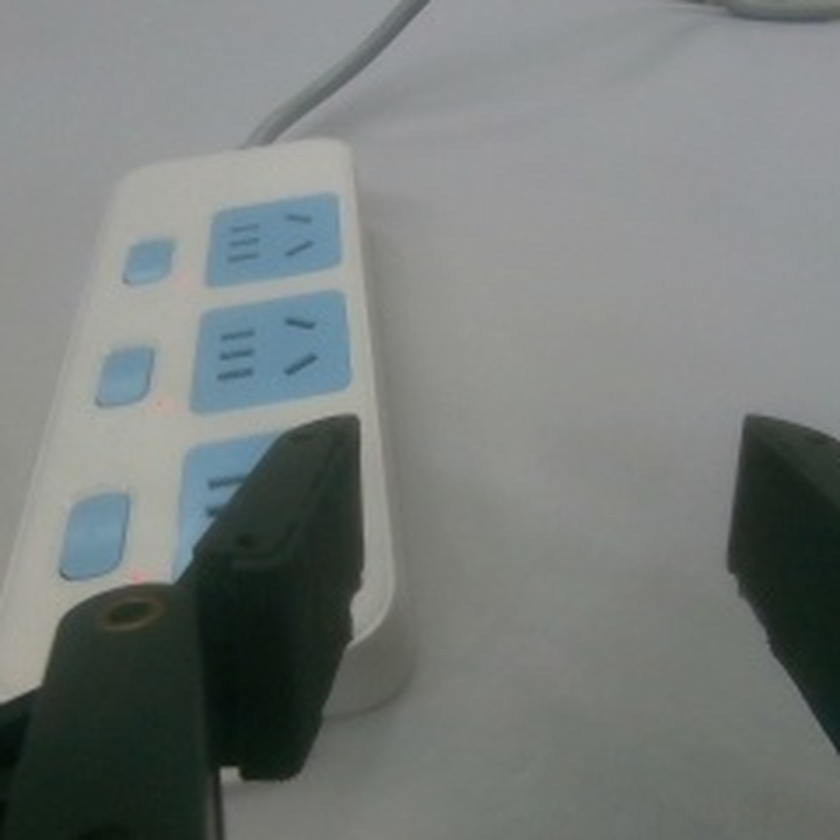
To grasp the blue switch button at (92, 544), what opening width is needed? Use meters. Best guess: 0.012 metres.
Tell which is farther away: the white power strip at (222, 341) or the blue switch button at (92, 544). The white power strip, by depth.
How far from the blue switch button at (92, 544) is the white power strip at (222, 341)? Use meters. Looks like 0.054 metres.
